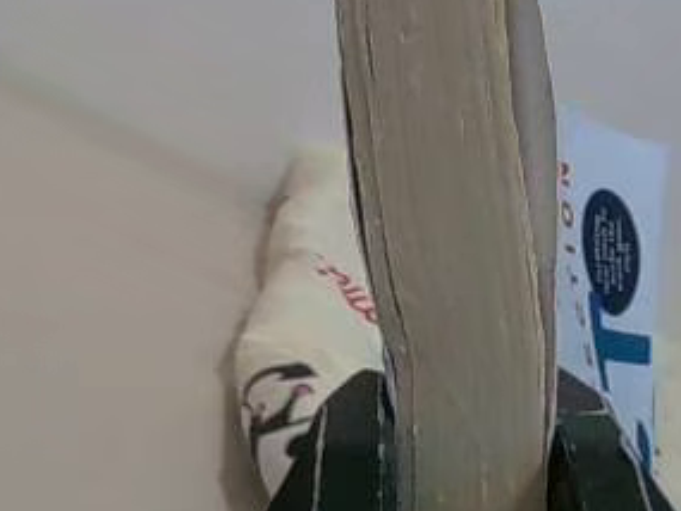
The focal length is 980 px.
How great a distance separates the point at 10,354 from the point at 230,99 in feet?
1.321

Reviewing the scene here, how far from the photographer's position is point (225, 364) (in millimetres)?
608

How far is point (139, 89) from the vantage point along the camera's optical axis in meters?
0.855

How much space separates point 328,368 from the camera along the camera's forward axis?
538 millimetres

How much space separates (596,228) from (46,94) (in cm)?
73.4

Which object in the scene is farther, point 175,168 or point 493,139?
point 175,168

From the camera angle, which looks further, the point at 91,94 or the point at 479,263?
the point at 91,94

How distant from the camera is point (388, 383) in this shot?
91mm

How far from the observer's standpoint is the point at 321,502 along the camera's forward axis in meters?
0.077

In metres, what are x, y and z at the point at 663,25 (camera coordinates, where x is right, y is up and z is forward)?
(0.286, 0.205, 0.842)

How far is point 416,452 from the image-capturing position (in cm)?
8.4

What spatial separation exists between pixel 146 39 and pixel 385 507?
0.809 meters

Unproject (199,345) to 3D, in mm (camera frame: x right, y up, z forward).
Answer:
(-88, -56, 617)

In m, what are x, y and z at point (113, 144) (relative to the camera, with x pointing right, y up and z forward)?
(-0.196, 0.097, 0.850)

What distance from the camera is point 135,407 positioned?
51.9cm

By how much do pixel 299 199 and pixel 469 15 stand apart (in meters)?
0.755

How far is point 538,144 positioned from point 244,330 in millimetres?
546

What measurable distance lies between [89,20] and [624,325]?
2.358 feet

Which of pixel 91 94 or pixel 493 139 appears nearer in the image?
pixel 493 139

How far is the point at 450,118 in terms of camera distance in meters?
0.088

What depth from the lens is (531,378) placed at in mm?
84
